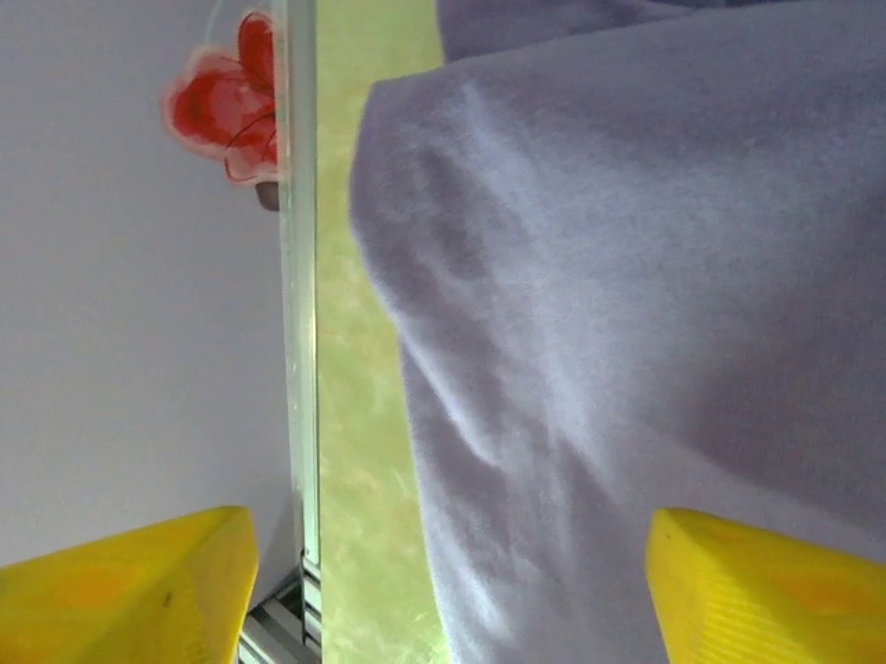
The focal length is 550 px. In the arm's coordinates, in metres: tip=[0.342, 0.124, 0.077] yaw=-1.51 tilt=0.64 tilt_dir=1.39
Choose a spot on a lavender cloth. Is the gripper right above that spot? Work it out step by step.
Lavender cloth: at (619, 228)
Where the gripper would land: (589, 379)
Offset right in the image ≈ 0.003 m
Offset up in the image ≈ 0.040 m
Image right, in the arm's axes = (cos(yaw), sin(yaw)) = (cos(-1.51), sin(-1.51)) = (0.061, -0.998)
Image up, in the arm's axes = (-sin(yaw), cos(yaw)) = (0.998, 0.061)
Move = offset right × image right + offset up × image up = 0.003 × (0.061, -0.998) + 0.040 × (0.998, 0.061) = (0.040, -0.001) m
Target = tip + move = (0.342, 0.124) + (0.040, -0.001) = (0.382, 0.123) m
Length of the move = √(0.040² + (-0.001)²) = 0.040 m
Lined up (within 0.02 m)? 0.040 ≥ 0.02, so no
